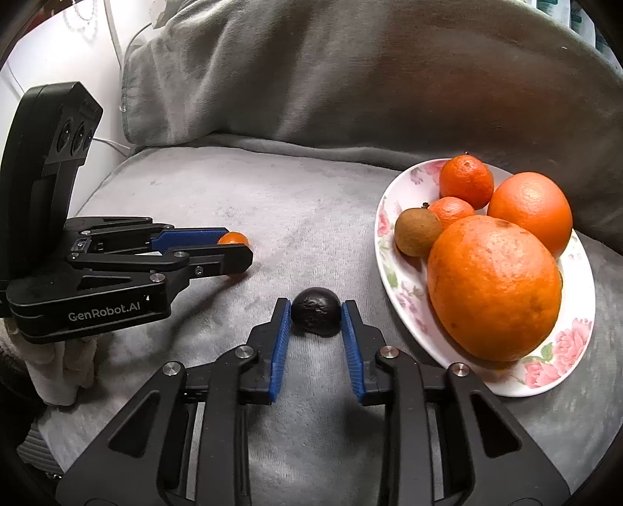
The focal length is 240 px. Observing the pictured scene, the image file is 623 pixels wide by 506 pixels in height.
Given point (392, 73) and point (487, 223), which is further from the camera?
point (392, 73)

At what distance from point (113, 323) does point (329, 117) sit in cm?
22.6

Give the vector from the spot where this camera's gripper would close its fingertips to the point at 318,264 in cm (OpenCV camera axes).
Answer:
(0.2, -2.5, 2.3)

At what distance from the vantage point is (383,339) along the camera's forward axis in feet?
0.289

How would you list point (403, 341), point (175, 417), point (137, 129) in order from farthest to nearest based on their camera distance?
point (137, 129), point (403, 341), point (175, 417)

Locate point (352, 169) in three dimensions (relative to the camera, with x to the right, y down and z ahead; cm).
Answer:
(3.6, -6.9, 21.0)

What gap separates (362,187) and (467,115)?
113 millimetres

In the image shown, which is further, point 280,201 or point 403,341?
point 280,201

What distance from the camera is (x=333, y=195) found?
7.51 inches

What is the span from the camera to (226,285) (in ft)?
0.490

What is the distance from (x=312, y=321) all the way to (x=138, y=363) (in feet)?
0.409

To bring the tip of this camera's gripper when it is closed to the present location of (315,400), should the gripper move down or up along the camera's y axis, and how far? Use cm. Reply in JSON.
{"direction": "down", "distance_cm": 4.0}

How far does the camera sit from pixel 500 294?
0.196ft

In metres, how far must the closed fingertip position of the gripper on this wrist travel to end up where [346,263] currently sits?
0.038

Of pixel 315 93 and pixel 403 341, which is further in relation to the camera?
pixel 315 93

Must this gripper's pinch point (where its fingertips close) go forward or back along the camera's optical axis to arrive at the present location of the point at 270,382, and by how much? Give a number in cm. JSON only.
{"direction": "back", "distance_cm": 6.3}

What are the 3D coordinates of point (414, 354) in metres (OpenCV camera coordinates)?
(0.053, 0.058, 0.109)

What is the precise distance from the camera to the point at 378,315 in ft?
0.415

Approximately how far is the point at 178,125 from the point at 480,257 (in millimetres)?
367

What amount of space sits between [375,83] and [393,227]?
12.3cm

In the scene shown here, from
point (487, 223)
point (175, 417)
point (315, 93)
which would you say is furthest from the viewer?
point (315, 93)

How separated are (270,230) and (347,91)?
13.5 centimetres

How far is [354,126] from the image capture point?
0.665 feet

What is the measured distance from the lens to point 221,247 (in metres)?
0.130

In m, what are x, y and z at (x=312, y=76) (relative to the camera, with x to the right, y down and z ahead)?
(-0.001, -0.153, 0.178)

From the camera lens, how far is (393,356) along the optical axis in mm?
73

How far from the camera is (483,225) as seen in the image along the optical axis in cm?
7.7
